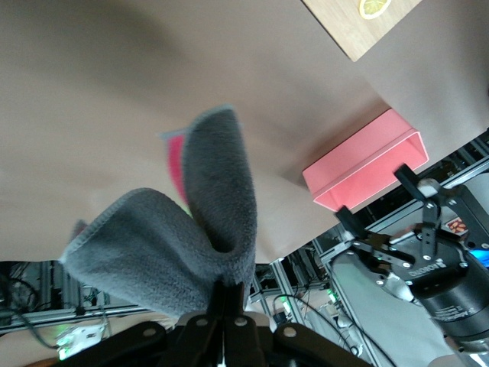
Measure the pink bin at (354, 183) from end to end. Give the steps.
Physical size ≈ 31.4 cm
Opposite edges: (313, 198), (415, 130)
Apparent size = √((415 - 313)² + (198 - 130)²) = 123 px
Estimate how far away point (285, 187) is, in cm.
95.5
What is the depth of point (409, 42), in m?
0.61
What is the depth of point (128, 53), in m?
0.43
